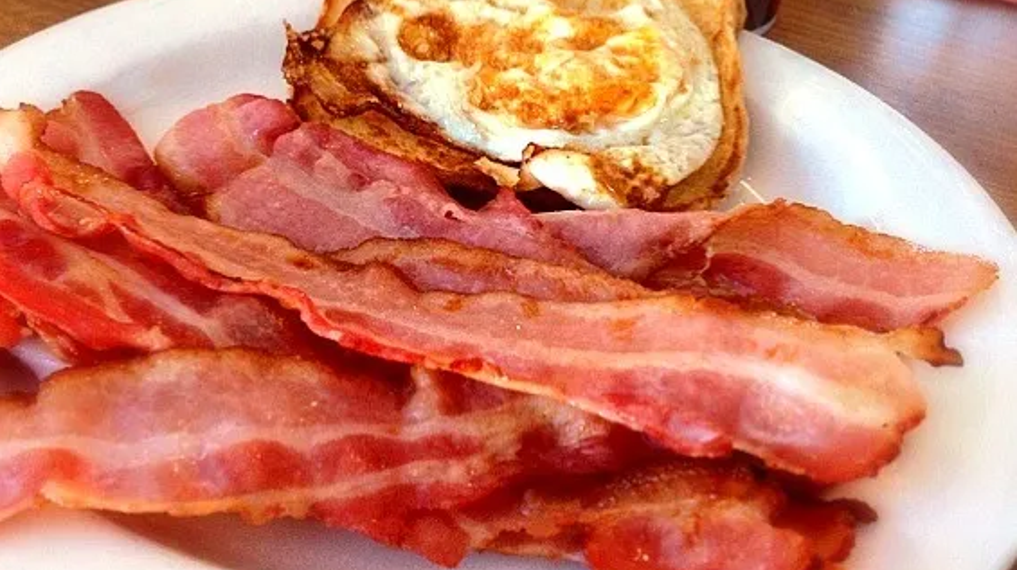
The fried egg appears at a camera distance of 17.0 inches.
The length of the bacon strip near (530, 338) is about 7.4 inches.
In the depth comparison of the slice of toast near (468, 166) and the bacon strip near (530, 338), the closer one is the bacon strip.
